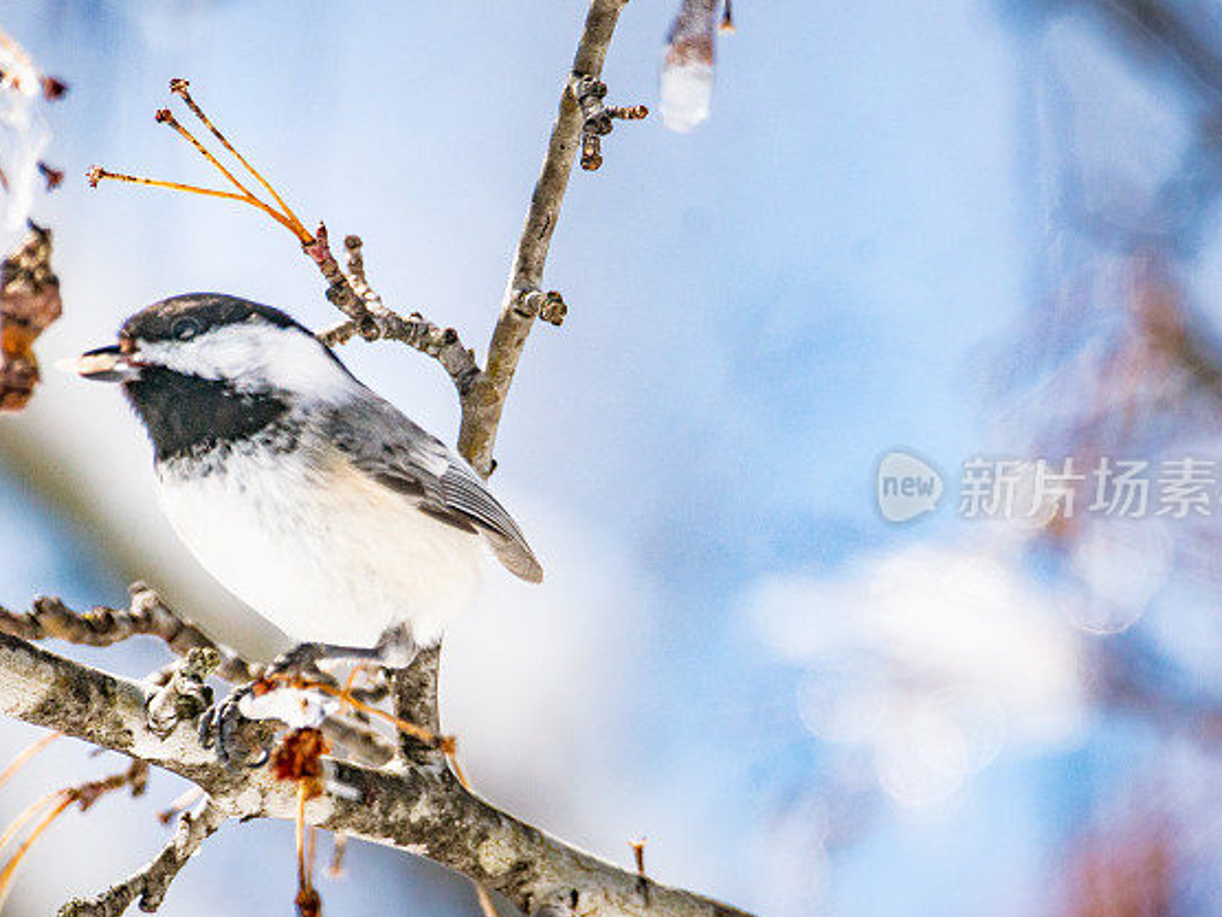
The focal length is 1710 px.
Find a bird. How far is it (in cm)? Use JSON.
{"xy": [306, 482], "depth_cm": 33.3}
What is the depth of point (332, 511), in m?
0.333
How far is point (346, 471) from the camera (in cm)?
33.8
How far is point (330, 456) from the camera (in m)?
0.339
